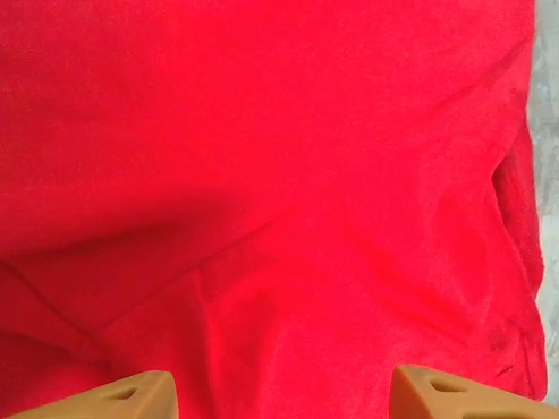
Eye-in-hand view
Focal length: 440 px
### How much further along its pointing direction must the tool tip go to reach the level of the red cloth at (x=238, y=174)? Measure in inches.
2 in

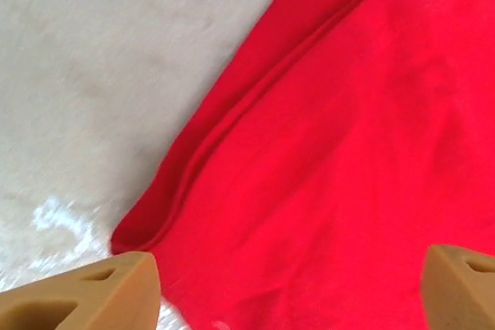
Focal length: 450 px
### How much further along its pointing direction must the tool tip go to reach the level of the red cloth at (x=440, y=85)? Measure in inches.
3 in

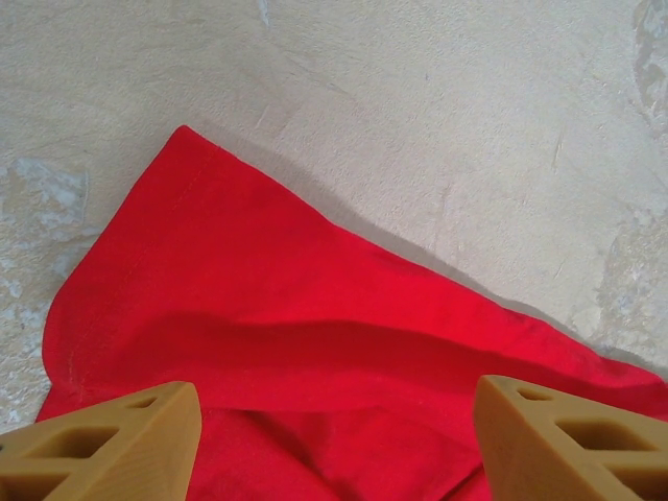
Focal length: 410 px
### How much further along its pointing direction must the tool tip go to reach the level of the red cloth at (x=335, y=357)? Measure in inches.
2 in

